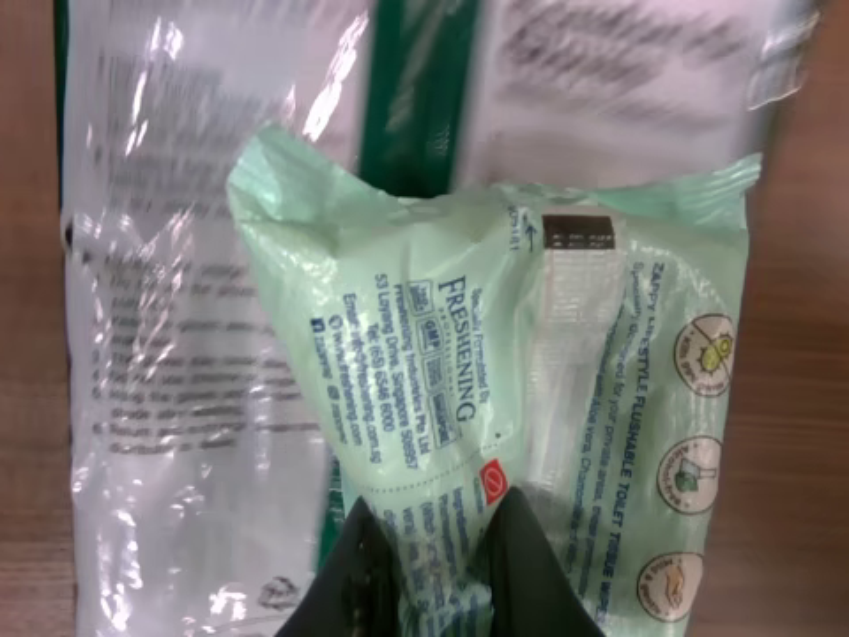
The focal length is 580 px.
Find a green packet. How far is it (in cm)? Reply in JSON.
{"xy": [466, 301], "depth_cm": 8.4}
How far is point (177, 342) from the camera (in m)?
0.11
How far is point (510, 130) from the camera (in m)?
0.12
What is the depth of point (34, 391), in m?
0.13
